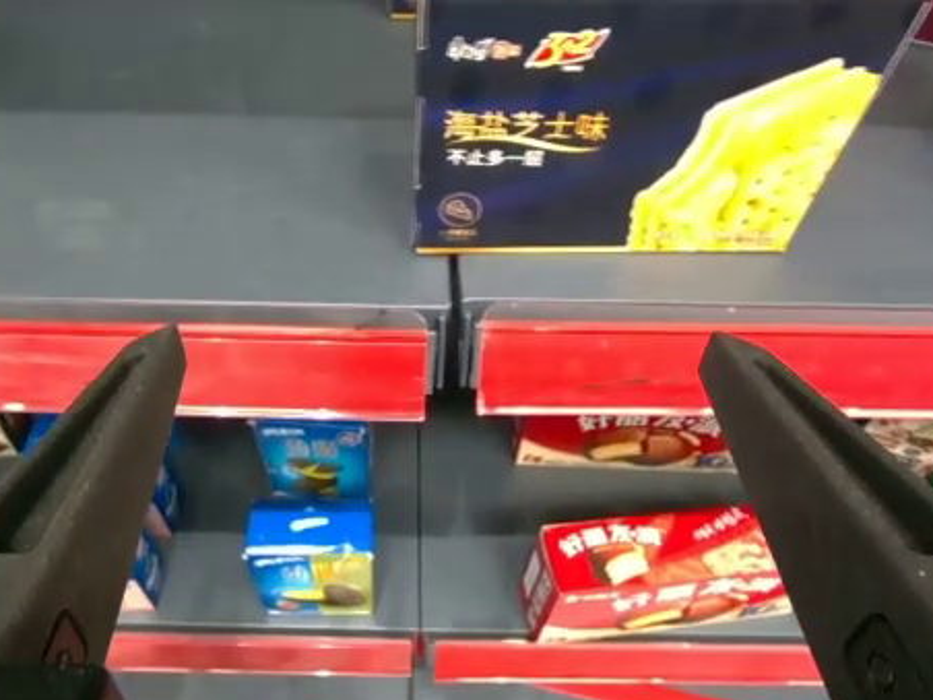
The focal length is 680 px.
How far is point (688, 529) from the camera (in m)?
0.53
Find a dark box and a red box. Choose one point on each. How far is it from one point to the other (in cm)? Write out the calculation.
Dark box: at (638, 122), depth: about 24.4 cm
Red box: at (630, 575), depth: about 50.8 cm
Offset in the image plane: about 26.0 cm
Depth offset = 50.8 - 24.4 = 26.4 cm
Distance = sqrt(offset in the image plane^2 + depth offset^2) = sqrt(26.0^2 + 26.4^2) = 37.1 cm
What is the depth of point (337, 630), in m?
0.57
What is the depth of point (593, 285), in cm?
27.7
